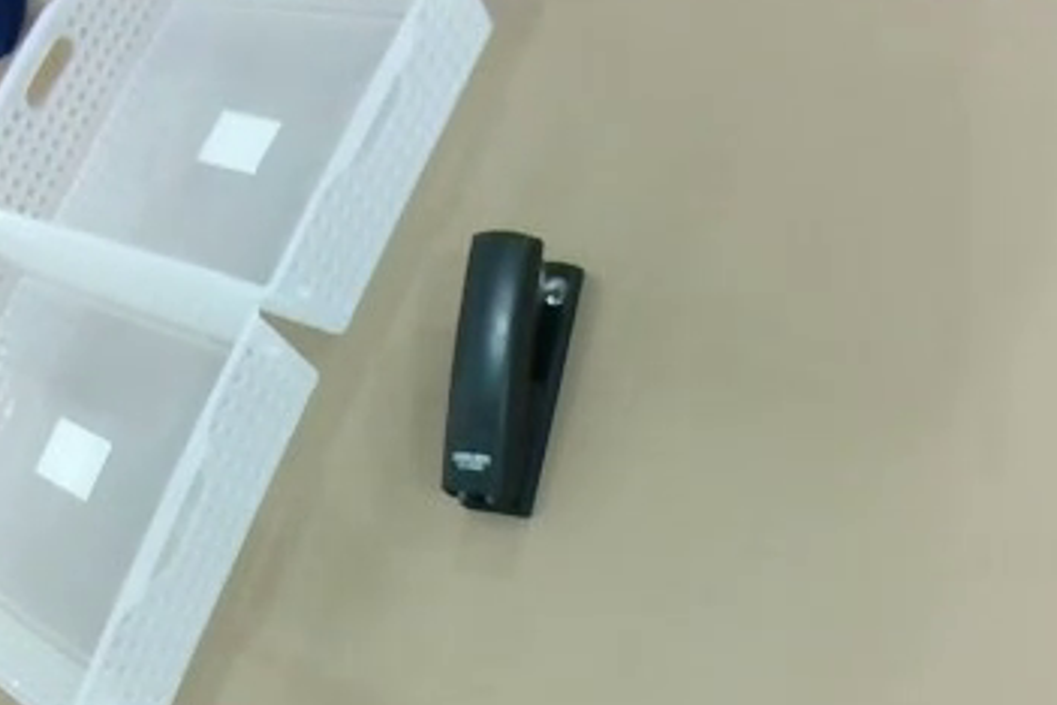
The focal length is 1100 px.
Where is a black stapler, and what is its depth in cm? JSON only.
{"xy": [519, 299], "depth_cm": 44.8}
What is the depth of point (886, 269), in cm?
43.6
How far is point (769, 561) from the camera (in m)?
0.423
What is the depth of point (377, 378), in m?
0.531
